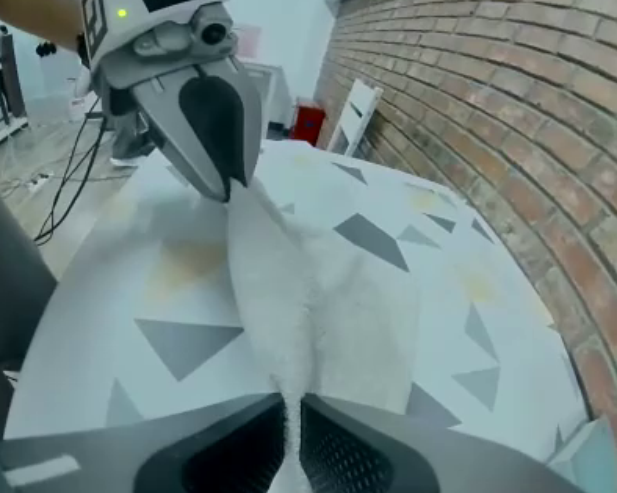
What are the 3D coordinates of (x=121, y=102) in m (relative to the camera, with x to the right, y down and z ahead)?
(-0.132, -0.109, 0.131)

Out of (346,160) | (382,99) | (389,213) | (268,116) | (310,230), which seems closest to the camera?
(310,230)

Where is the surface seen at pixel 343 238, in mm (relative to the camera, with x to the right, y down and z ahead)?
(38, -9, 258)

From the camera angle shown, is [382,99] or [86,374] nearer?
[86,374]

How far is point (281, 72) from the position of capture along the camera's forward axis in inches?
82.25

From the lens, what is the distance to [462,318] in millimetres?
220

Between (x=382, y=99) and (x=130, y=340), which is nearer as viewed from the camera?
(x=130, y=340)

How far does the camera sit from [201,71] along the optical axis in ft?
0.481

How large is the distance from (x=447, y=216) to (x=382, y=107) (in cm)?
71.6

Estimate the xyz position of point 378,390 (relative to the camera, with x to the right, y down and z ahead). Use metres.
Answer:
(0.051, 0.100, 0.145)

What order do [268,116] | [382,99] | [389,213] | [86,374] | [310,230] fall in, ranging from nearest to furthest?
[86,374], [310,230], [389,213], [382,99], [268,116]

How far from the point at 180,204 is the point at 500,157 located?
0.559 meters

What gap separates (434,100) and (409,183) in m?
0.378

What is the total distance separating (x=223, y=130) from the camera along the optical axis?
0.602 feet

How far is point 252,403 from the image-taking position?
0.088 meters

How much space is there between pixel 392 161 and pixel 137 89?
799 millimetres

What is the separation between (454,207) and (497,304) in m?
0.238

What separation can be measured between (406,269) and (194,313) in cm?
21.3

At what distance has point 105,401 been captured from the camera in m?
0.092

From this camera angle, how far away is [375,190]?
371 mm

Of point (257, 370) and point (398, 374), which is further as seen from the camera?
point (398, 374)

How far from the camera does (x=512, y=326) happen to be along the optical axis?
234 millimetres

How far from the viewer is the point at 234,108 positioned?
17.3 centimetres
